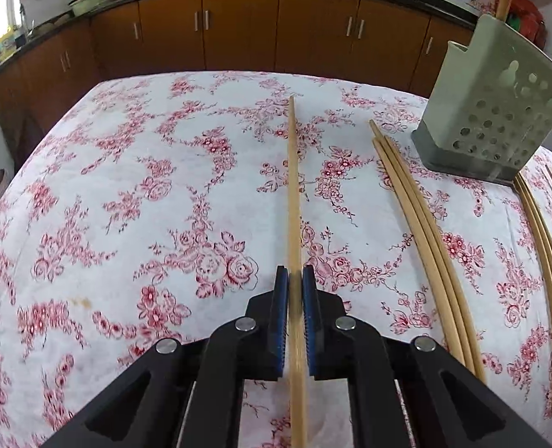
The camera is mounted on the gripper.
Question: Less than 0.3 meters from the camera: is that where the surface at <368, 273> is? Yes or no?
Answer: yes

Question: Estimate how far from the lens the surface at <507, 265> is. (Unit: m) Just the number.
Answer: 0.134

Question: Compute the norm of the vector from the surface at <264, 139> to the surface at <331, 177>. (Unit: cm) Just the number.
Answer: 6.3

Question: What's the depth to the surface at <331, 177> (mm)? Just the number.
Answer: 176

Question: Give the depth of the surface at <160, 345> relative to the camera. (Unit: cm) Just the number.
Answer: 6.7

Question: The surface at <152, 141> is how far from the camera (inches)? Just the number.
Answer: 7.6

